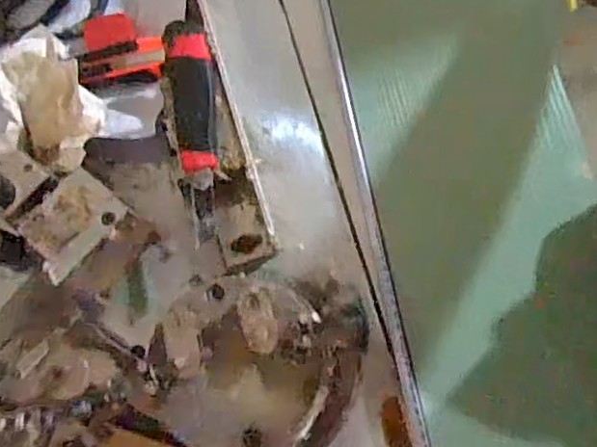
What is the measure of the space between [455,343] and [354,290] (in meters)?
0.096

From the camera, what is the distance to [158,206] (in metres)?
0.565

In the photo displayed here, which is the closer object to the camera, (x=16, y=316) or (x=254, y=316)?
(x=254, y=316)

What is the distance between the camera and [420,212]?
56.4 cm

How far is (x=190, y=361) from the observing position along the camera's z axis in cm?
38.1

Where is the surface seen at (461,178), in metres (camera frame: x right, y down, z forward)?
(0.152, -0.042, 0.570)

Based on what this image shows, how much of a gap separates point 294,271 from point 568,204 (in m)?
0.252

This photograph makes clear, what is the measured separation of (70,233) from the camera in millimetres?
467

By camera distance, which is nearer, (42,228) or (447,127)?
(42,228)

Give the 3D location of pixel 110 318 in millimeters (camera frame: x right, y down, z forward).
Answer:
(-163, 82, 530)

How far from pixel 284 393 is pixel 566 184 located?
0.329 meters

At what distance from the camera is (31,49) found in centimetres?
53.7

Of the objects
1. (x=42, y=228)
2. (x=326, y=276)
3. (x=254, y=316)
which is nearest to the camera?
(x=254, y=316)

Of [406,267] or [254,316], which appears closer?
[254,316]

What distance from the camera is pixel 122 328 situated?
20.85 inches

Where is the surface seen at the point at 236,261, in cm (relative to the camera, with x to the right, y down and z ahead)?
(-5.5, 3.4, 54.1)

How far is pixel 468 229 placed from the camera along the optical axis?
1.822 ft

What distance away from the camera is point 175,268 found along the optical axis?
549mm

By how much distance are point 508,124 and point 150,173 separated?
0.338 metres

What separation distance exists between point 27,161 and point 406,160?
0.331 metres

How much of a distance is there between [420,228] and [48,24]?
418 millimetres

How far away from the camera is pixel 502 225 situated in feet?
1.813

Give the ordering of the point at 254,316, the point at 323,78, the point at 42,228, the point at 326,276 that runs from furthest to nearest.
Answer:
the point at 323,78 → the point at 326,276 → the point at 42,228 → the point at 254,316
